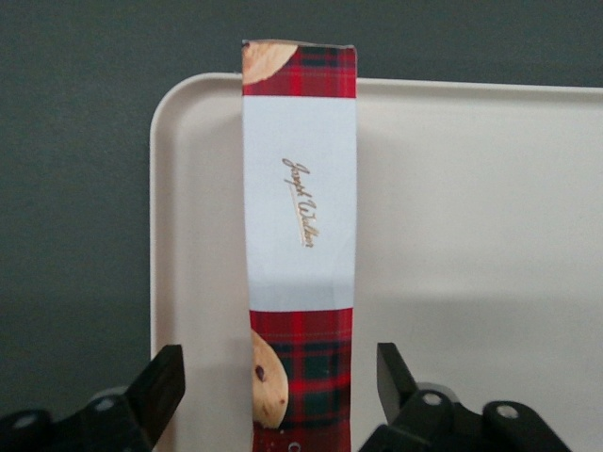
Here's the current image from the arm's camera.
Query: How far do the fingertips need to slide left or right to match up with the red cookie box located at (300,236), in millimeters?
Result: Right 10 mm
